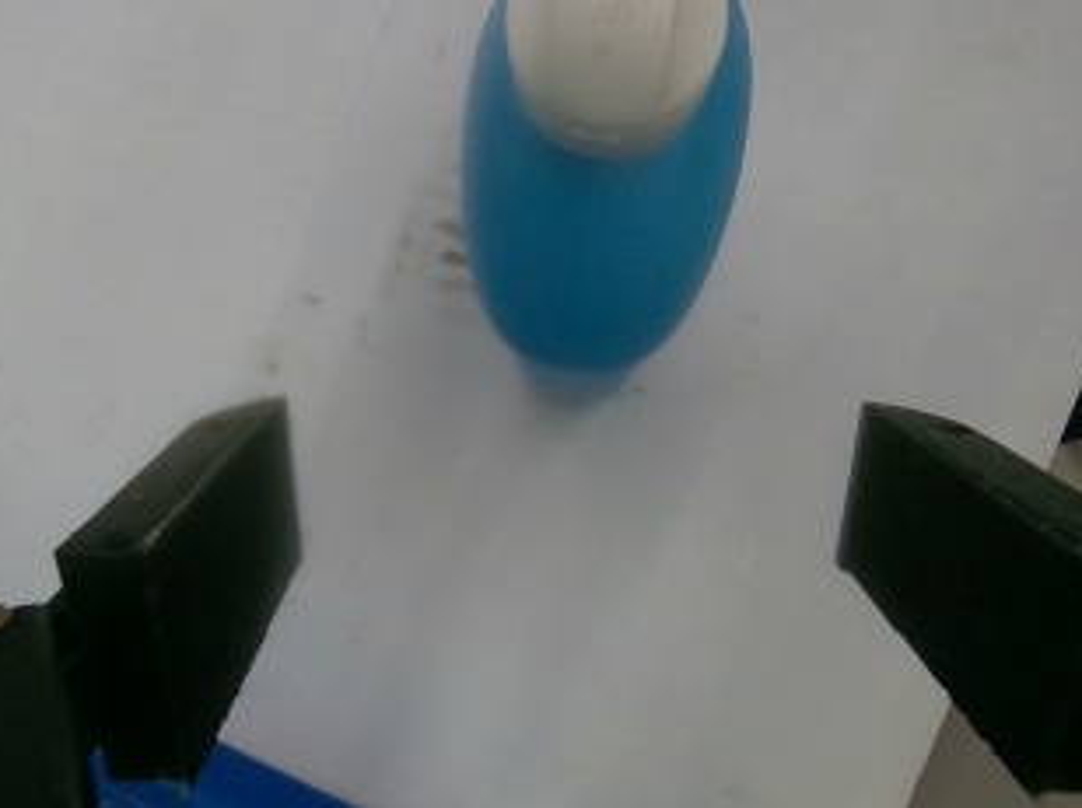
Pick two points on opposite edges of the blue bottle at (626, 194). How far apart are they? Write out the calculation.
True size: about 4.9 cm
Edge pixels: (463, 194), (733, 194)
Size in the image = 733 - 463 = 270 px
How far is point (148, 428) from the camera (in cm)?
31.4
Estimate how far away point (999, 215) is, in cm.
28.4
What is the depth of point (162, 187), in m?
0.315
